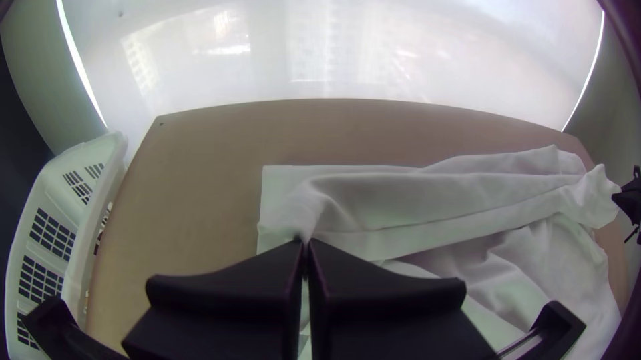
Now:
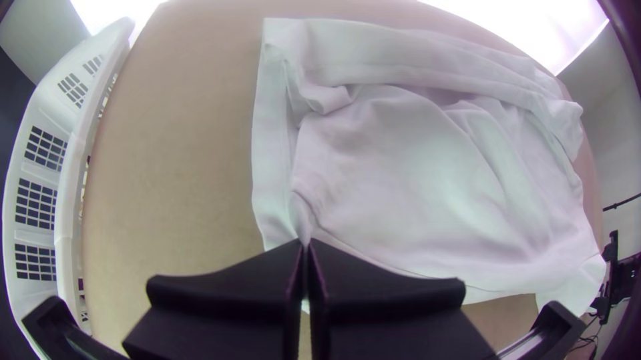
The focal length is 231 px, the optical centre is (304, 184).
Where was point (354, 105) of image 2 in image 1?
hidden
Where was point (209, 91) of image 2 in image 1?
[201, 270]
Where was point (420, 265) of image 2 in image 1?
out of view
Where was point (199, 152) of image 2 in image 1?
hidden
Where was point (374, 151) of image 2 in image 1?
hidden
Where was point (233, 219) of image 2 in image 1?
out of view
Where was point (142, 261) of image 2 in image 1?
out of view
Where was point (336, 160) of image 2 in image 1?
out of view
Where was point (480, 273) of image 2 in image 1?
out of view
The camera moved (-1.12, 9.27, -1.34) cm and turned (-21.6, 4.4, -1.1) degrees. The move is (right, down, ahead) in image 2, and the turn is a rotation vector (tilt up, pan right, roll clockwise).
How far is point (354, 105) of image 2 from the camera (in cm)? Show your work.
Match in image 1: hidden, so can't triangulate
Estimated depth ≈ 18.6 cm
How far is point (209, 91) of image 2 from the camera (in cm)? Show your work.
Match in image 1: (201, 270)
Lens distortion: too large to triangulate
Estimated depth ≈ 19.5 cm
